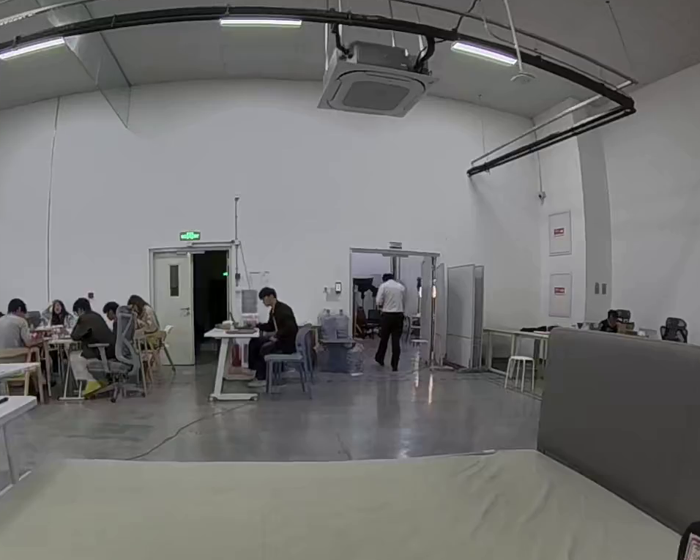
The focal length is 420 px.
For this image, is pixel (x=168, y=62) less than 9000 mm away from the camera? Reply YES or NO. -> YES
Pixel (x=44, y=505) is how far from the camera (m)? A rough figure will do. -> That's 0.85 m.
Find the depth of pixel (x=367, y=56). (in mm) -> 3811 mm, roughly.
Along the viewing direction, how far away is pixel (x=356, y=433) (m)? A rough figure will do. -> It's about 3.37 m away.
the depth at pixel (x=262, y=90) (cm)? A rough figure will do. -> Close to 736 cm.
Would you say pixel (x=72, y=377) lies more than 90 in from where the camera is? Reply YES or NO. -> YES
